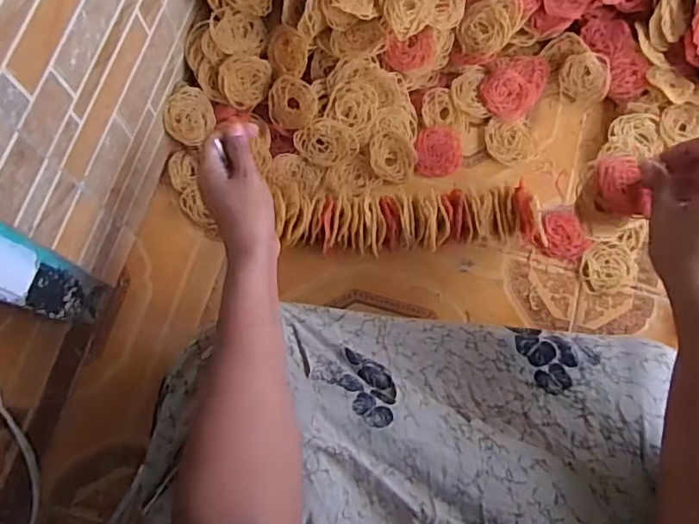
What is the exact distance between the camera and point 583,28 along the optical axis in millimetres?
706

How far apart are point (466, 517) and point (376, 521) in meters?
0.073

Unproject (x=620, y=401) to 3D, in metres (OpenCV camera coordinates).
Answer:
(0.238, 0.122, 0.507)

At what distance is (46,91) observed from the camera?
17.41 inches

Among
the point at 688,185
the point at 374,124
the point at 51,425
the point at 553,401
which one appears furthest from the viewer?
the point at 374,124

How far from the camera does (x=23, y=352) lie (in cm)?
59.7

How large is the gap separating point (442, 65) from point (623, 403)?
1.405 ft

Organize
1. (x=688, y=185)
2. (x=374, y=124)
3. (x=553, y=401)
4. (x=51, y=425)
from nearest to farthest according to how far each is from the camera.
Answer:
(x=688, y=185) → (x=553, y=401) → (x=51, y=425) → (x=374, y=124)

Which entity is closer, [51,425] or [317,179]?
[51,425]

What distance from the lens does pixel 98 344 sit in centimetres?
63.0

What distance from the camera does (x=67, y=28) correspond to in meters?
0.445

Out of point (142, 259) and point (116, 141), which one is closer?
point (116, 141)

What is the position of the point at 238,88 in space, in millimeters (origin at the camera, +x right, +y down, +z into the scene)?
(-126, -196, 654)

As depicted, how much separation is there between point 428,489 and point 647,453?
7.15 inches

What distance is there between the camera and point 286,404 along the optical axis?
0.457 metres

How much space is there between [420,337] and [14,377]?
1.357ft

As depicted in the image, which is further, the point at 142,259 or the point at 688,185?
the point at 142,259

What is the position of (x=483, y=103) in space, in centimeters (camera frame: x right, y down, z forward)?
(16.1, -19.0, 69.7)

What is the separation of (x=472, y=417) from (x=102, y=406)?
383 millimetres

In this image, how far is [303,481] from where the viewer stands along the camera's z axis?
453mm

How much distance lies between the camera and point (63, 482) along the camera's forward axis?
1.901 feet

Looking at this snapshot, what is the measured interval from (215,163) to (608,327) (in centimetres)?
45.1

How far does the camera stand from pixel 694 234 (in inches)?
16.84
